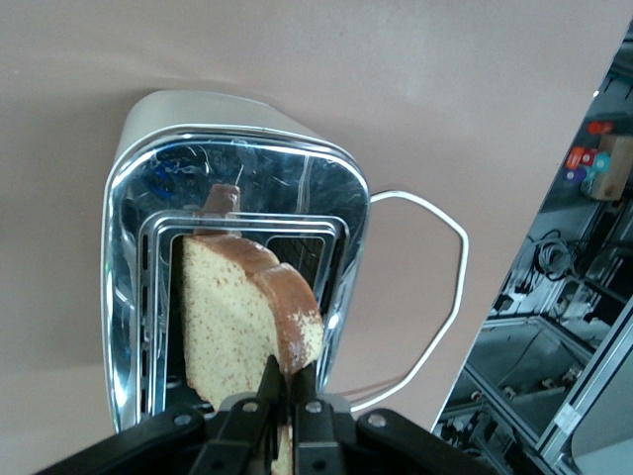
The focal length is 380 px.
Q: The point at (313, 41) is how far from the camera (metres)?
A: around 0.351 metres
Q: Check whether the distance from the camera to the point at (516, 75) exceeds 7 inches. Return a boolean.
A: true
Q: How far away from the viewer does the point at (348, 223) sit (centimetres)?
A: around 23.5 centimetres
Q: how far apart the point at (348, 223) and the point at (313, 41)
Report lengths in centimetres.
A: around 20.9 centimetres
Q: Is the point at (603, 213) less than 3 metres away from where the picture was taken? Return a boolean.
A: true
